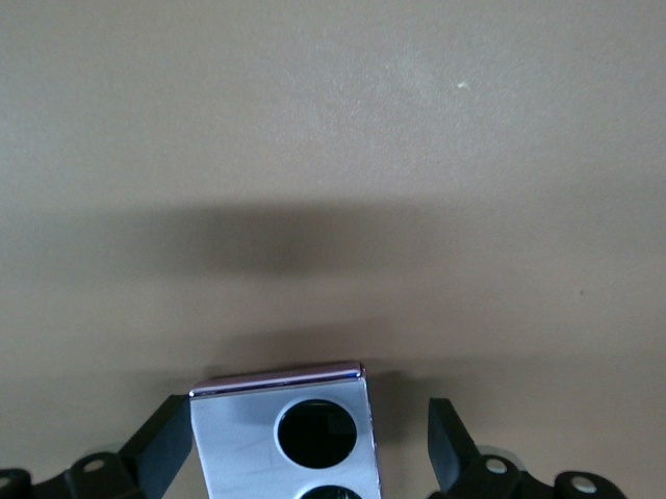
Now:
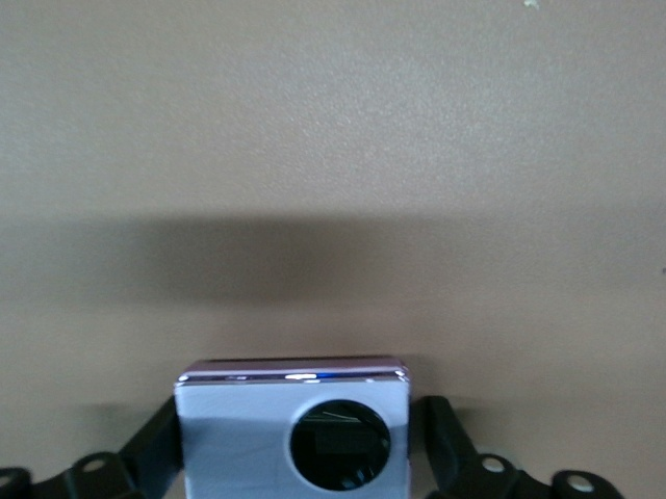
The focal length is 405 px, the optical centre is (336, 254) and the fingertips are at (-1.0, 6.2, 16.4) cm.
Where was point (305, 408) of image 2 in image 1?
[286, 408]
